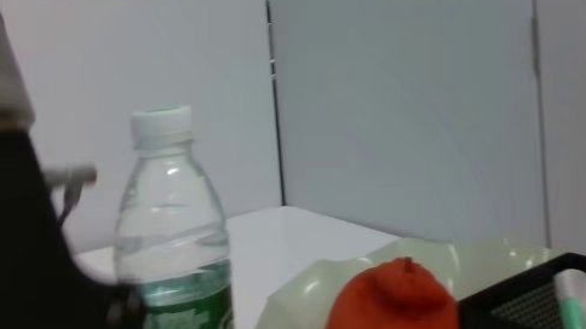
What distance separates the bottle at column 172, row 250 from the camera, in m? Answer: 0.375 metres.
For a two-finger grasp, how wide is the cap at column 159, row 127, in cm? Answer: 2.0 centimetres.
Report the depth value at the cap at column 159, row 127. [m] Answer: 0.378 metres.
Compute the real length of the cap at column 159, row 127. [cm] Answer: 2.9 centimetres.
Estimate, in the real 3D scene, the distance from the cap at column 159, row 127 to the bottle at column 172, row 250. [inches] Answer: 2.5 inches.
